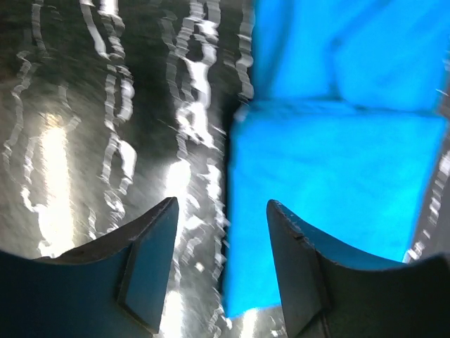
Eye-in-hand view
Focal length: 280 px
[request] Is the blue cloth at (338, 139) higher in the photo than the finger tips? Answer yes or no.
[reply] Yes.
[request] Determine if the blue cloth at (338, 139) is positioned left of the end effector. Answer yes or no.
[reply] no
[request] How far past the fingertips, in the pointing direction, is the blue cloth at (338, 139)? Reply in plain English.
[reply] Along the gripper's pointing direction, the blue cloth at (338, 139) lies ahead of the fingertips by 104 millimetres.
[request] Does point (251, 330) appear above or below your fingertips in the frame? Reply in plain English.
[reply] Point (251, 330) appears below the fingertips in the frame.
